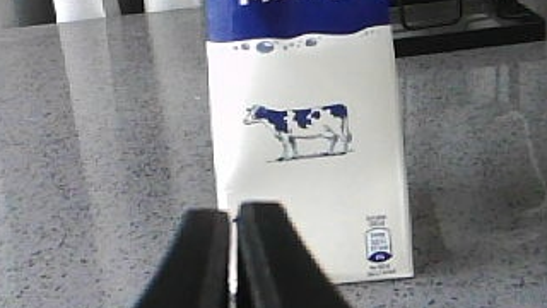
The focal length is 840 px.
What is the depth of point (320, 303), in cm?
8.4
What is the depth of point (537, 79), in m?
0.52
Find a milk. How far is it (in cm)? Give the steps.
Pixel: (299, 17)
Edge pixels: (205, 32), (389, 16)
Span in pixels = √((389 - 205)² + (32 - 16)²) = 185 px
Physical span ≈ 6.6 cm
Depth = focal length · physical span / span in pixels = 840 · 6.6 / 185 = 30.0 cm
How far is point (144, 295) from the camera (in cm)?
8.7
